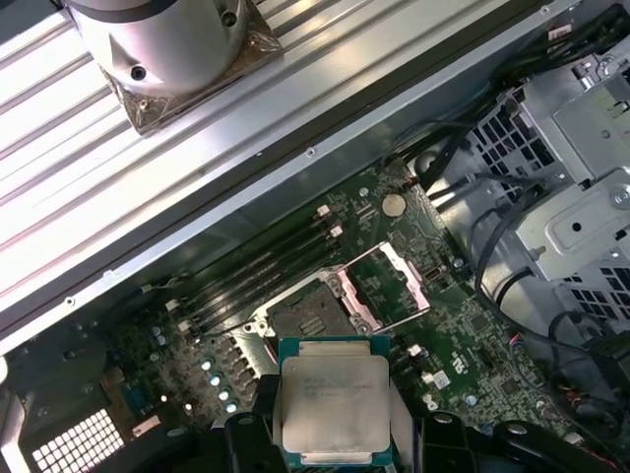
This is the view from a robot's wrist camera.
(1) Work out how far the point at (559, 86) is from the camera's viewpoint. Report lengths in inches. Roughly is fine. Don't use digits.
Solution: ten inches
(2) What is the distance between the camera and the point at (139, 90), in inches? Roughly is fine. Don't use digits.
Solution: fourteen inches
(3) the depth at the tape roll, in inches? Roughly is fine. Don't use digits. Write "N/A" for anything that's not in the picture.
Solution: N/A
